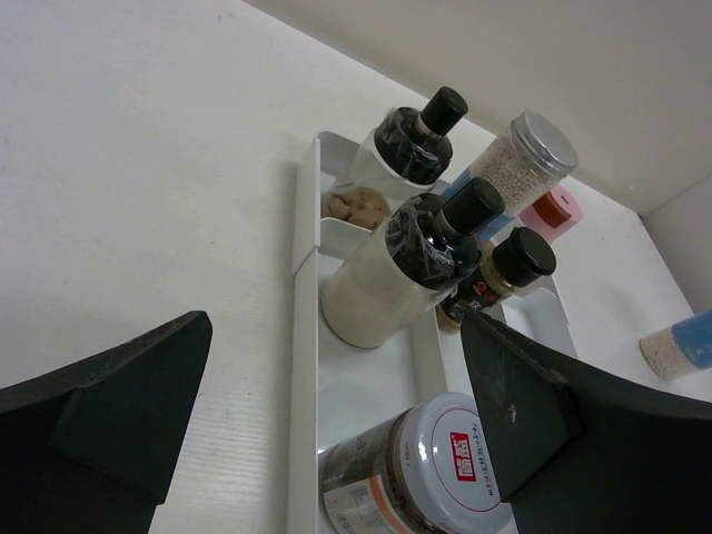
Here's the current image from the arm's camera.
The silver-capped bottle near (523, 156) is located twenty-four centimetres from the end effector's fingertips.
Lining my fingers up with the tall black-topped bottle near (417, 138) takes a sideways move of five centimetres right.
Along the gripper's pointing direction, the tall black-topped bottle near (417, 138) lies ahead of the fingertips by eighteen centimetres.
